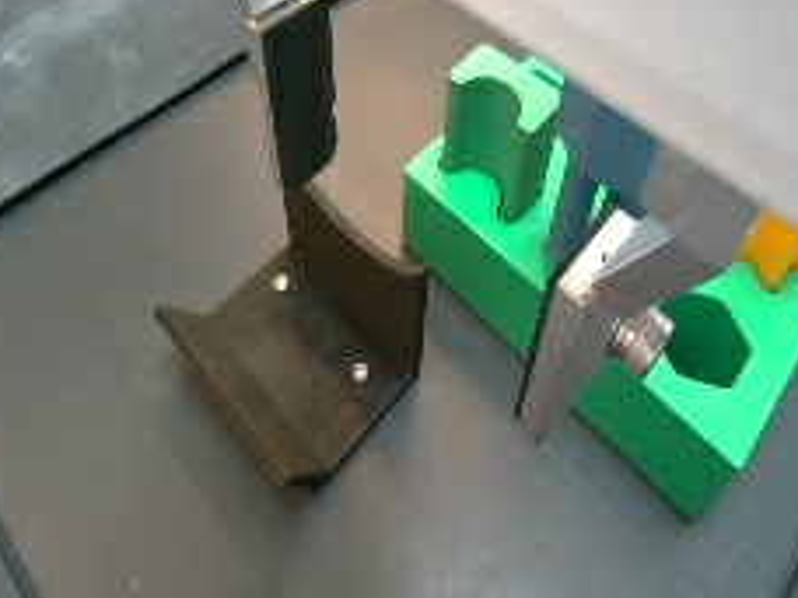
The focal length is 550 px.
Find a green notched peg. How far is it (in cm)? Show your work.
Position in the image: (498, 120)
Edge pixels: (444, 125), (551, 143)
Size in the image = sqrt((551 - 444)^2 + (143 - 125)^2) = 109 px
Real size ≈ 6.4 cm
Distance = focal length * real size / size in the image = 550 * 6.4 / 109 = 32.3 cm
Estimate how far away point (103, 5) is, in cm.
42.9
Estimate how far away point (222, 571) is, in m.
0.292
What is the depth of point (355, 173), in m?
0.425
